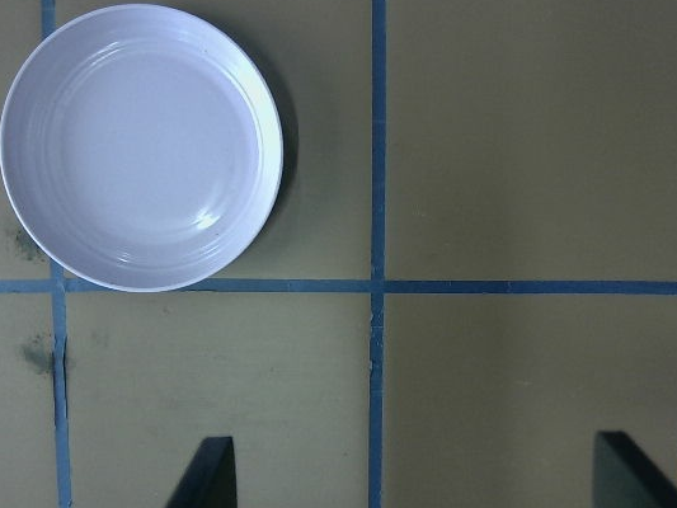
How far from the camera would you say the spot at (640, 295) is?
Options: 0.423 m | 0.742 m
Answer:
0.423 m
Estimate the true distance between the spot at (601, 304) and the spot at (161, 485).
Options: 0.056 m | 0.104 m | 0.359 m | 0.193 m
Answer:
0.359 m
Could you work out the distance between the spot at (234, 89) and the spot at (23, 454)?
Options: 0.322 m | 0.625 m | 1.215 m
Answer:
0.322 m
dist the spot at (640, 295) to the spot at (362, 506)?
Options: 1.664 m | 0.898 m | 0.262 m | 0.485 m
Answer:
0.262 m
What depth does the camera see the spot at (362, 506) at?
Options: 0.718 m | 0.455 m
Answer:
0.455 m
